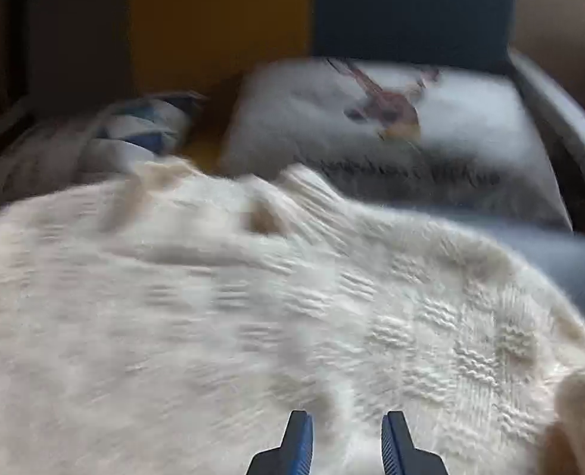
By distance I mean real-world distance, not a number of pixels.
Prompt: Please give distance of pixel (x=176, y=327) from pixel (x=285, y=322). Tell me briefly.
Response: As the crow flies, pixel (x=176, y=327) to pixel (x=285, y=322) is 52 mm.

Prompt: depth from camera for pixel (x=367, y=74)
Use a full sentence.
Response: The estimated depth of pixel (x=367, y=74) from the camera is 529 mm.

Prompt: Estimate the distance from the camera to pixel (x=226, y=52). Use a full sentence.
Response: Seen from the camera, pixel (x=226, y=52) lies at a depth of 668 mm.

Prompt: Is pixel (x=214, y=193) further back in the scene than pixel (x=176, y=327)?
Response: Yes

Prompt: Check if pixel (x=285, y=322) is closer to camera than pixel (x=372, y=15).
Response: Yes

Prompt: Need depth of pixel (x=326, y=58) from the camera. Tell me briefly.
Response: Pixel (x=326, y=58) is at a depth of 618 mm.

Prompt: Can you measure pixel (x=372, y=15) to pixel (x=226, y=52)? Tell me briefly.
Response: Going straight from pixel (x=372, y=15) to pixel (x=226, y=52) covers 284 mm.

